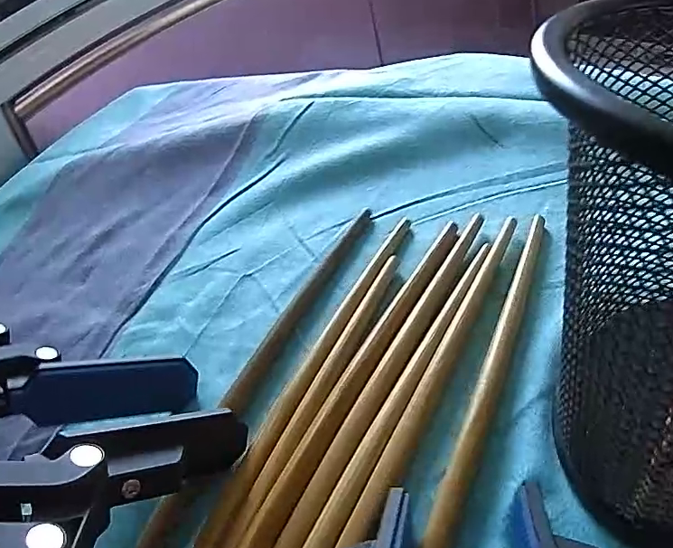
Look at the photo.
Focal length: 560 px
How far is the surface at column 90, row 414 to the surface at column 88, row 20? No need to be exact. 61 centimetres
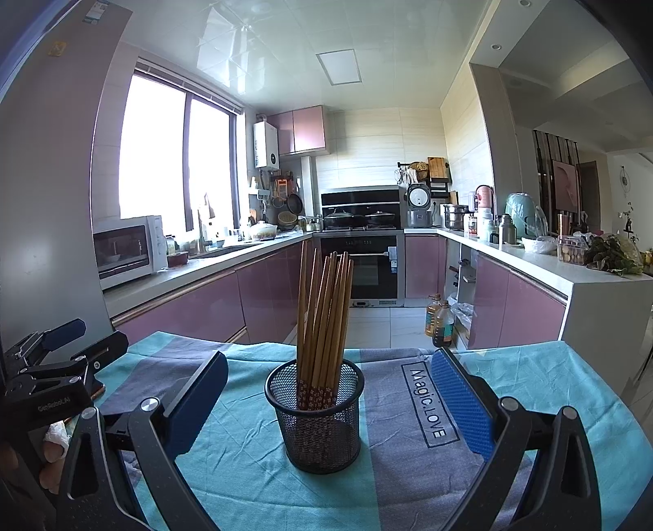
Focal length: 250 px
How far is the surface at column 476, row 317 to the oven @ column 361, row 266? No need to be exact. 134 centimetres
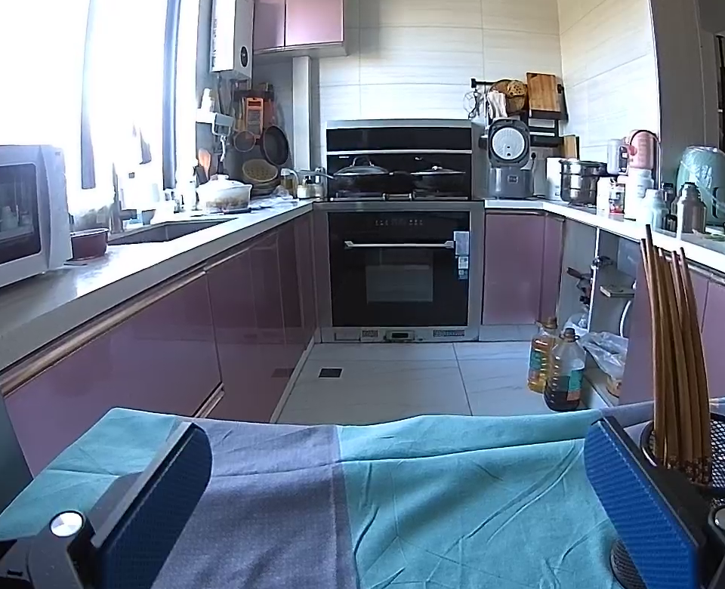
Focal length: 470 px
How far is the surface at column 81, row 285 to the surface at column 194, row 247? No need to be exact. 38 centimetres
